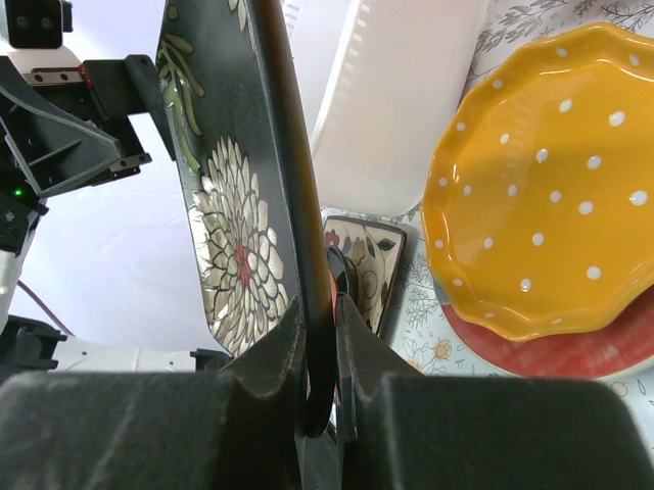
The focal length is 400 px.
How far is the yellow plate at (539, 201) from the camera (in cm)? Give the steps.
Real span ≈ 19.0 cm
Edge pixels: (538, 41), (538, 336)
Apparent span = 336 - 41 = 295 px
Depth = focal length · real span / apparent span = 400 · 19.0 / 295 = 25.8 cm
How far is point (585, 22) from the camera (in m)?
0.290
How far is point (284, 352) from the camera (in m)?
0.089
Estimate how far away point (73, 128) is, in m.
0.271
